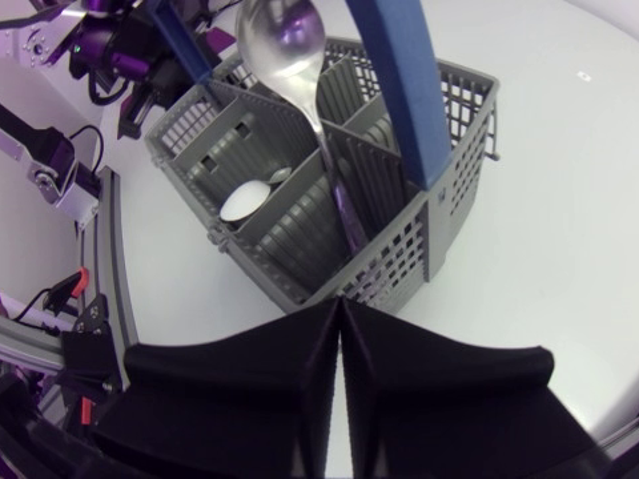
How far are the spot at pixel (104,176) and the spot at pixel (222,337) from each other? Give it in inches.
About 14.8 in apart.
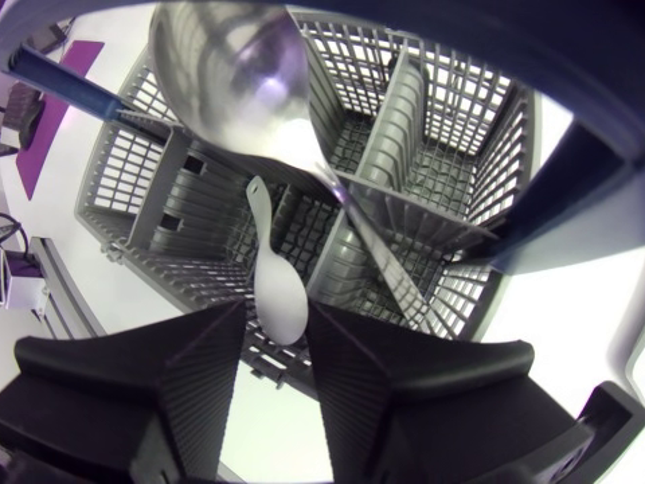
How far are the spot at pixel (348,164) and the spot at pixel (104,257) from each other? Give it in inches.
About 11.7 in apart.
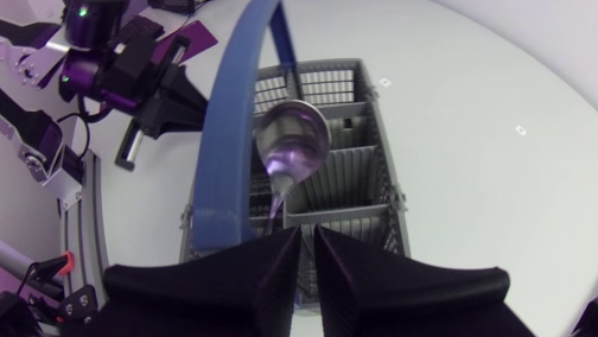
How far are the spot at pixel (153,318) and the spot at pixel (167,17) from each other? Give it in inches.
About 43.4 in apart.
